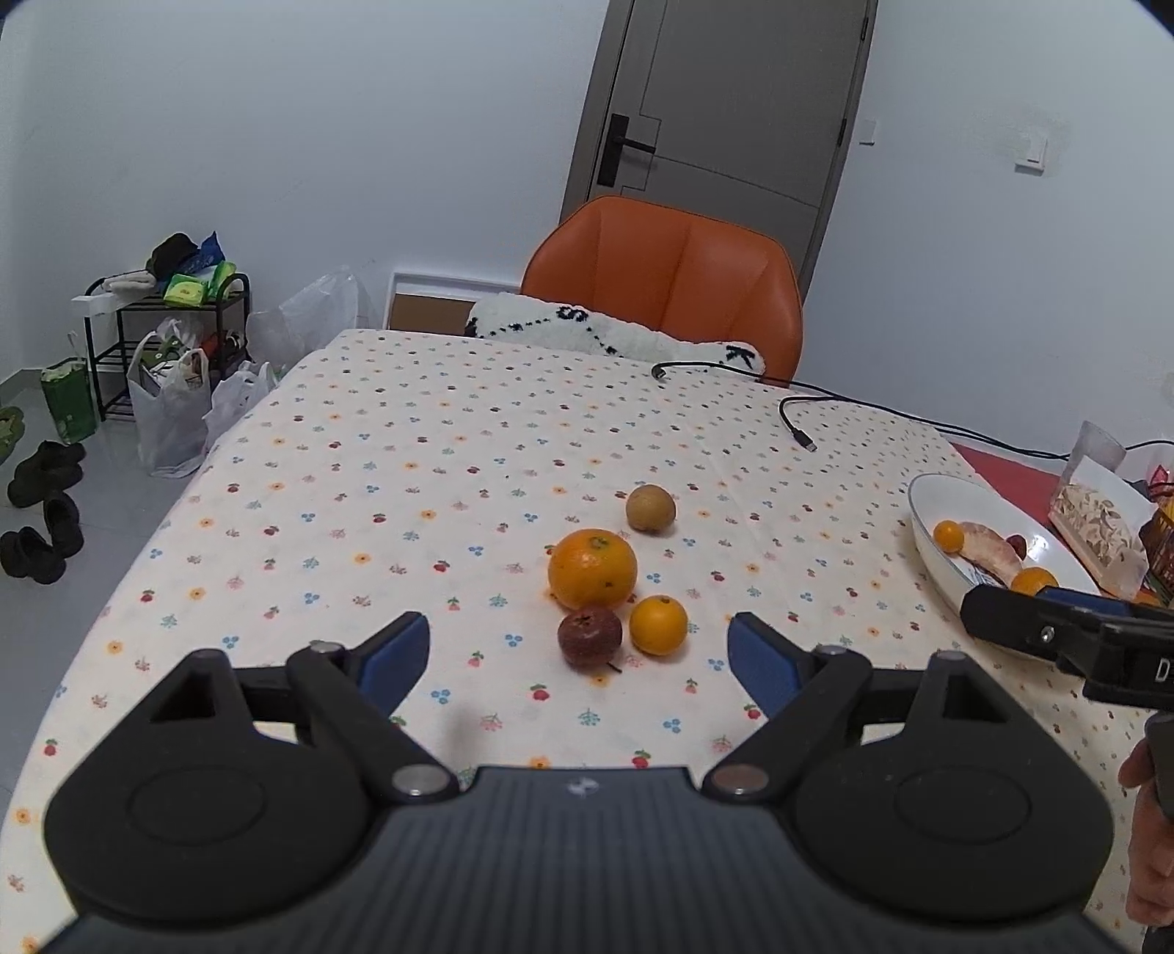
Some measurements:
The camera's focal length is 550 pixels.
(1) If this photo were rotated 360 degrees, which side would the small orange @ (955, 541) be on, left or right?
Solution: right
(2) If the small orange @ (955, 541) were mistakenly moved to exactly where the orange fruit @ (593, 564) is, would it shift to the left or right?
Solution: left
